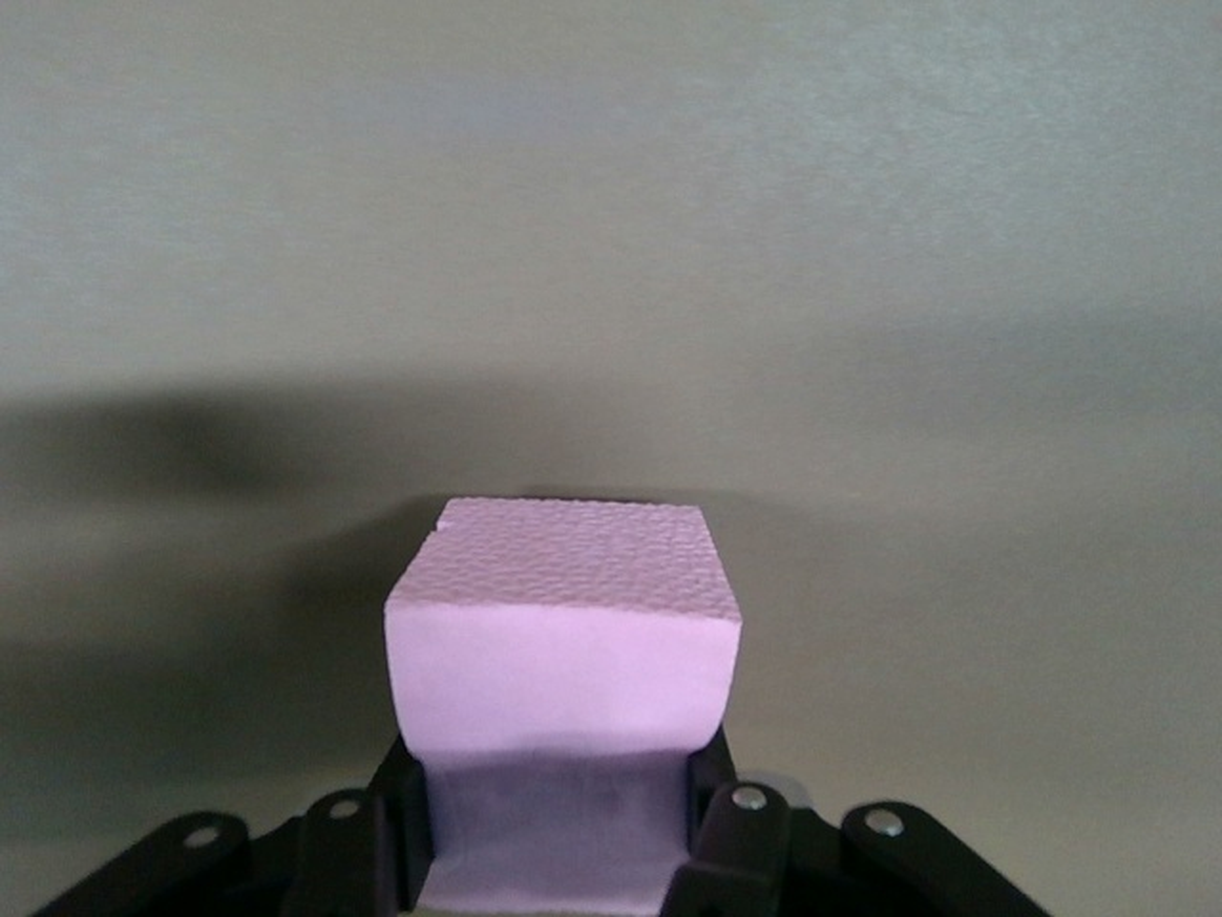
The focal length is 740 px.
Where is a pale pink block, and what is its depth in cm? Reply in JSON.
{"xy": [562, 631], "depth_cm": 11.6}
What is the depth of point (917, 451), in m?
0.197
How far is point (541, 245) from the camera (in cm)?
18.2
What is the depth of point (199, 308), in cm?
18.2
